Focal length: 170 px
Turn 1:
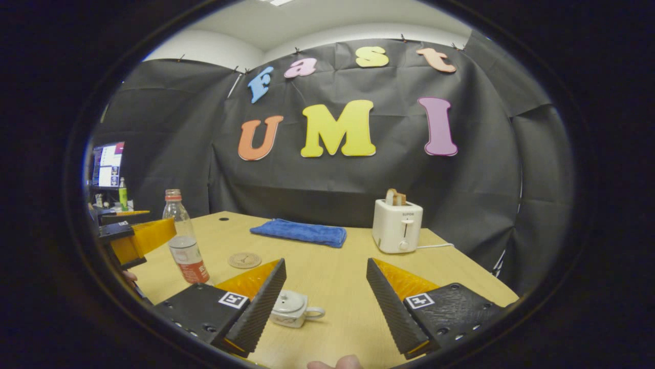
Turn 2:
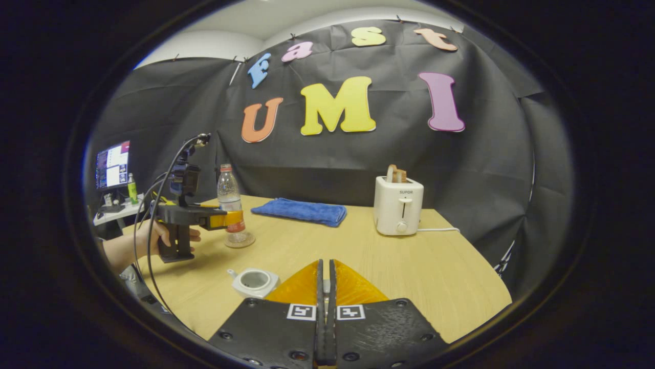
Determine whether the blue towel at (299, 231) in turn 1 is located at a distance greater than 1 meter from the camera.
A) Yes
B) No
B

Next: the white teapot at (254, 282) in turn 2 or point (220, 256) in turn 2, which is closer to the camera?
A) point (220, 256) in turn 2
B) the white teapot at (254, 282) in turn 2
B

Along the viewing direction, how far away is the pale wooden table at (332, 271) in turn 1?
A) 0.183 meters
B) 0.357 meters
B

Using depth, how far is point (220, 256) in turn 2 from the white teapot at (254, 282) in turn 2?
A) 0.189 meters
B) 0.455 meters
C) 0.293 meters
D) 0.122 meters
A

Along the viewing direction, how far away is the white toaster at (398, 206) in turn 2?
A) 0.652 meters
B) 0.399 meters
B

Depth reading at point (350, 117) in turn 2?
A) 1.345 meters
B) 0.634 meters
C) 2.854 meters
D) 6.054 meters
B

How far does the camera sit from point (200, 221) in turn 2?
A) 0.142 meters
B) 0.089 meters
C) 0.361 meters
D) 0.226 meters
D

